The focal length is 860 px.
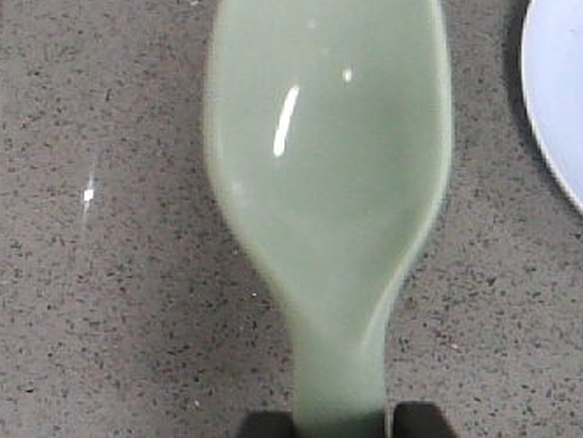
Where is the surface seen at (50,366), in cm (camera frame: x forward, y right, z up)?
(37.8, -10.4, -6.4)

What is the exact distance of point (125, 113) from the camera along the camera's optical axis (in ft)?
1.39

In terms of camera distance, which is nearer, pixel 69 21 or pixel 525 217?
pixel 525 217

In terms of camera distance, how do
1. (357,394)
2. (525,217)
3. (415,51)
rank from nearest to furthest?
(357,394), (415,51), (525,217)

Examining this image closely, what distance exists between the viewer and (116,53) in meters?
0.44

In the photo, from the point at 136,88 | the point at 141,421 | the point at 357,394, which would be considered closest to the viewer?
the point at 357,394

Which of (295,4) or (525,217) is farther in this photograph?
(525,217)

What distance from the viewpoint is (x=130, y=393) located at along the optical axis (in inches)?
14.67

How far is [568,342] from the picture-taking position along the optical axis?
0.38m

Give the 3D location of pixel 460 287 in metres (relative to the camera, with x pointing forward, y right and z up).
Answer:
(0.387, 0.077, -0.031)

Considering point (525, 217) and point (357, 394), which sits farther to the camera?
point (525, 217)

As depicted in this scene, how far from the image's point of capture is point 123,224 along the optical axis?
0.40m

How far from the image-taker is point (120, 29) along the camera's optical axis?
44.2 centimetres

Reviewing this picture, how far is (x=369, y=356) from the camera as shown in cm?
11.6

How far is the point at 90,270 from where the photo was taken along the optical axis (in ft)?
1.29

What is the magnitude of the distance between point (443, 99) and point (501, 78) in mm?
305

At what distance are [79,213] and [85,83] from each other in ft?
0.23

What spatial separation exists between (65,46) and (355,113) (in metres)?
0.33

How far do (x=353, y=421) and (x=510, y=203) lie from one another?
307 millimetres

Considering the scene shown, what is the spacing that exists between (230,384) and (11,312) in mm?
102

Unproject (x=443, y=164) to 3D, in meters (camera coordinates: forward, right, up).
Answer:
(0.133, 0.024, 0.008)

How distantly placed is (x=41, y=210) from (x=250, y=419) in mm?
316

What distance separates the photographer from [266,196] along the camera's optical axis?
0.430ft
